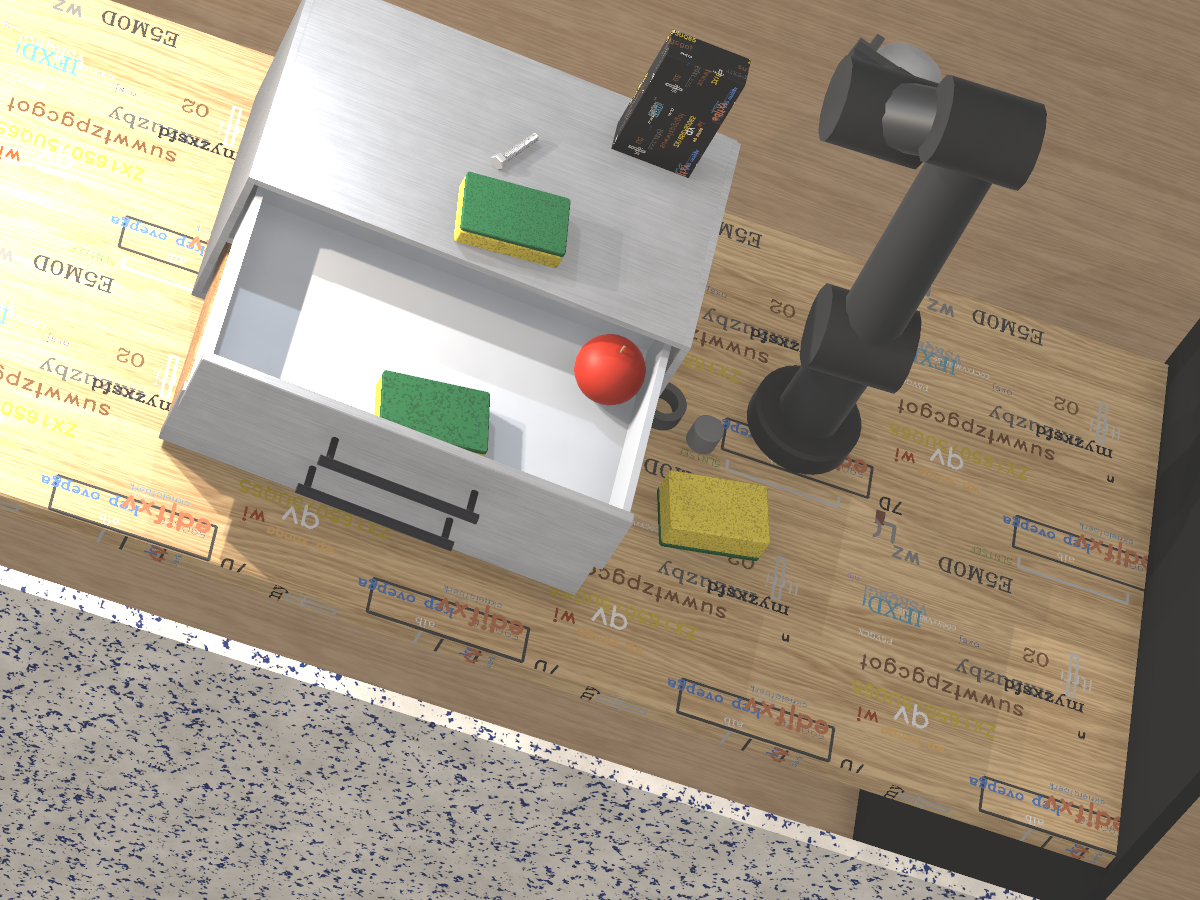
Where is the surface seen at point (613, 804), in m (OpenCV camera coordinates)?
(0.013, 0.348, 4.950)

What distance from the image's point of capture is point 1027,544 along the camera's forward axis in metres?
5.432

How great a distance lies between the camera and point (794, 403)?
5.340 meters

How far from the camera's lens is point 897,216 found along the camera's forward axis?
5.127 meters

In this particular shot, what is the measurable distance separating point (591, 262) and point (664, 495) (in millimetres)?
280

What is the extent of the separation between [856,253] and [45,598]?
2195 mm

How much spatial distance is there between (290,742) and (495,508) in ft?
1.037

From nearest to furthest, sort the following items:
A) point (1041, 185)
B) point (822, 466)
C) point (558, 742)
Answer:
point (822, 466), point (558, 742), point (1041, 185)

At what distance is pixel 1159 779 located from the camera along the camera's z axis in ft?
17.053

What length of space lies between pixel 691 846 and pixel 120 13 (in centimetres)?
112.8

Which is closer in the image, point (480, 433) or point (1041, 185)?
point (480, 433)

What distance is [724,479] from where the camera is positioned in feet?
17.357

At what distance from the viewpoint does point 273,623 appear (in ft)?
20.203

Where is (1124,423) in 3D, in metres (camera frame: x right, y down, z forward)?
(0.580, -0.029, 5.568)

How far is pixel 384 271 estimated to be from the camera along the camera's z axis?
17.018 ft

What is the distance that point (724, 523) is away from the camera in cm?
526.0

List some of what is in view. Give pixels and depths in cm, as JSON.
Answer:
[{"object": "sponge", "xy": [512, 219], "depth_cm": 511.1}, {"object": "bowl", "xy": [912, 60], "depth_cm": 535.7}]
